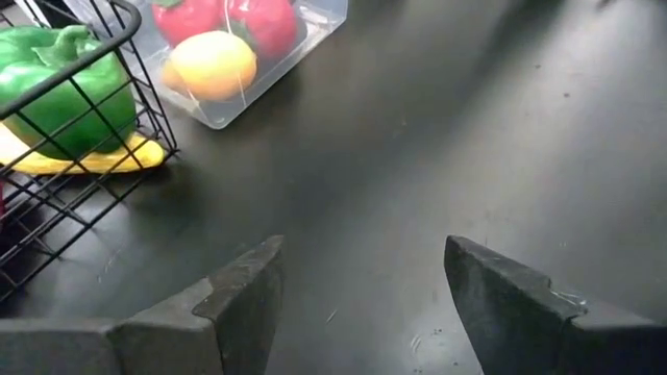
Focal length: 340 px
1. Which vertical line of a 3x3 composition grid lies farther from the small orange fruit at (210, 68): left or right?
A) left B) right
B
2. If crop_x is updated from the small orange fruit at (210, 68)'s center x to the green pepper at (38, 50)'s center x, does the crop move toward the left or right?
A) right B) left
B
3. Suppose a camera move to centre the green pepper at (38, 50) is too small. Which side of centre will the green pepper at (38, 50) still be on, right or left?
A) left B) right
A
